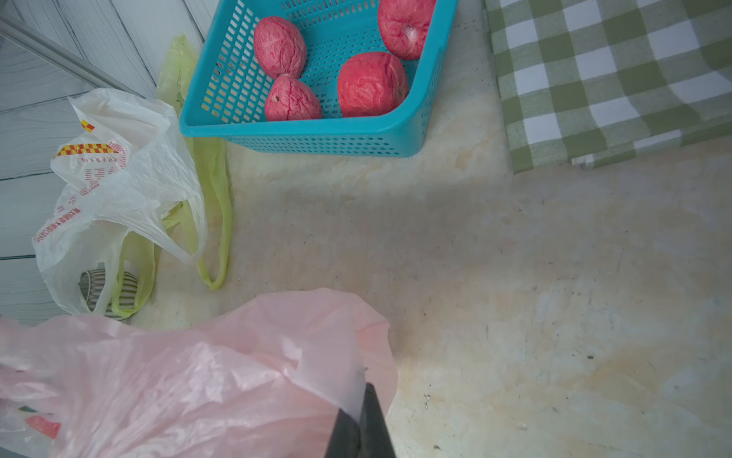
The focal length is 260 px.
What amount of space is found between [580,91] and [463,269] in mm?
167

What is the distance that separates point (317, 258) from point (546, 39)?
30.6cm

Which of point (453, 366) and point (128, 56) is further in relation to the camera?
point (128, 56)

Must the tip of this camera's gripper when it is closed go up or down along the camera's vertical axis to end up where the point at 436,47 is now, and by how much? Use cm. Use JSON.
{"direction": "up", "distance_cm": 18.2}

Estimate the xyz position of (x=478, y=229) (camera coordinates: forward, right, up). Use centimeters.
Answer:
(23.9, 10.9, 1.0)

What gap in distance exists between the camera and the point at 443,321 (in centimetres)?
23.7

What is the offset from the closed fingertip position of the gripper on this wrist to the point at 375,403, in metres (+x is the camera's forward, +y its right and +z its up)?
(-0.015, 0.004, 0.003)

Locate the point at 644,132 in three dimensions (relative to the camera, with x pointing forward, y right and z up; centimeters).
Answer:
(18.4, 20.4, 7.3)

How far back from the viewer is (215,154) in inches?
16.79

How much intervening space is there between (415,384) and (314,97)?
331 millimetres

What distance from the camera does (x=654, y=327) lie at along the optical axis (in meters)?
0.175

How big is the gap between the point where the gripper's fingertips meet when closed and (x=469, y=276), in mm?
172

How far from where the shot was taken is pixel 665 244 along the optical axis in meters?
0.180

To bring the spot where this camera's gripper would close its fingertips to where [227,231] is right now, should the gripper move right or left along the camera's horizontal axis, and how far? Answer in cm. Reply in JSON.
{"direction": "left", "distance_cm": 20.7}

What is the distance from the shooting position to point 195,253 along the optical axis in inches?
15.76

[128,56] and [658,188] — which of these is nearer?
[658,188]

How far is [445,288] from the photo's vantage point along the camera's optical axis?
0.242m

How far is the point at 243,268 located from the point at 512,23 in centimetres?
41.6

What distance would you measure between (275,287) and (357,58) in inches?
10.53

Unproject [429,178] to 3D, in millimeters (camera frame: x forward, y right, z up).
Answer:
(271, 72, 62)

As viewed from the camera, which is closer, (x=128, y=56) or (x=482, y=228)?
(x=482, y=228)

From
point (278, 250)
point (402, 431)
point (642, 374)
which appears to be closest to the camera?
point (642, 374)

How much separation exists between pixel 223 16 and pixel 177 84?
191 mm

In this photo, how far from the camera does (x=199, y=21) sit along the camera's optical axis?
0.469 metres

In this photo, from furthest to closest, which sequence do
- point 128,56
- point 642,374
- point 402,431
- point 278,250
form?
point 128,56 > point 278,250 > point 402,431 > point 642,374

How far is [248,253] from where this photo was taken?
37.8 centimetres

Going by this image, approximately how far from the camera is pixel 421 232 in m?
0.263
